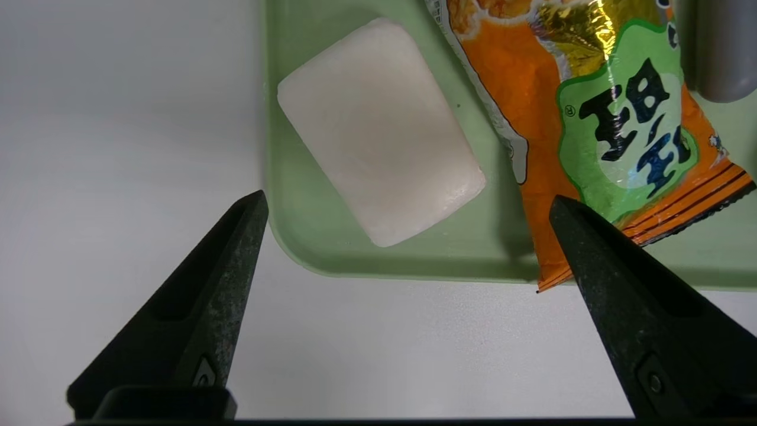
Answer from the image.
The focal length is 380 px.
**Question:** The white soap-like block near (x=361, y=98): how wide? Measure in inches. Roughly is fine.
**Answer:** 2 in

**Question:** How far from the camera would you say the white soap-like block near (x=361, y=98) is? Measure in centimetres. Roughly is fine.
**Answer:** 15 cm

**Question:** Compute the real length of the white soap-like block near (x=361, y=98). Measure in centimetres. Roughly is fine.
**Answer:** 9 cm

